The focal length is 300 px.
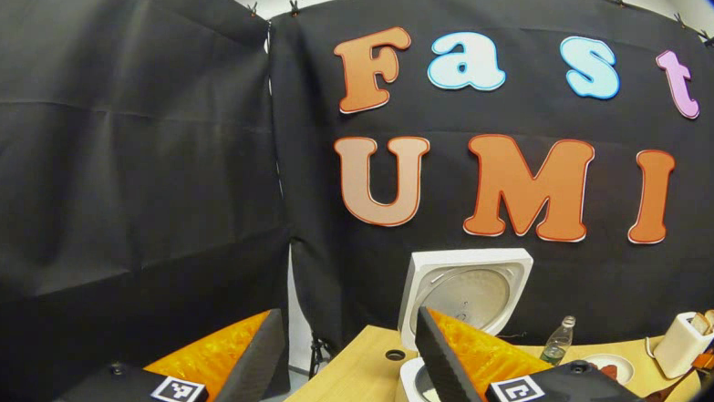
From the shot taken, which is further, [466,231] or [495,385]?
[466,231]

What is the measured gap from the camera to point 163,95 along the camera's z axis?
1.946 feet

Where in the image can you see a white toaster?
(683, 345)

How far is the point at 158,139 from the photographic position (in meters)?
0.58

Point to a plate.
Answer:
(626, 365)

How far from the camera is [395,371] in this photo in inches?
24.61

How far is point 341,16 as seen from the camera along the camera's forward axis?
0.88m

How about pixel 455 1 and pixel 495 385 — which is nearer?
pixel 495 385

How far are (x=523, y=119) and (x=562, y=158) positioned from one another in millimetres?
153

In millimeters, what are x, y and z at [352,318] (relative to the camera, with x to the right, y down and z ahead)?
(-14, 536, 1082)

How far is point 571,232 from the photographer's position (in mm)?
612

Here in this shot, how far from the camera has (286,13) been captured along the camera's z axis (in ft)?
3.20

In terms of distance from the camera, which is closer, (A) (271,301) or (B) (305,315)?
(A) (271,301)

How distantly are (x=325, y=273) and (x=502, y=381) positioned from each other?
1.06 m

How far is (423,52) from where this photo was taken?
2.516 ft

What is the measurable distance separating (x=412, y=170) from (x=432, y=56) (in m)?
0.40

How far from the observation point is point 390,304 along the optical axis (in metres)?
0.93

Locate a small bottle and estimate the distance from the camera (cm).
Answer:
[559, 340], 42.6 cm

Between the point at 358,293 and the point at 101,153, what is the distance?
37.31 inches

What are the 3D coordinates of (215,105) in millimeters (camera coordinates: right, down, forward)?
(-431, -333, 773)
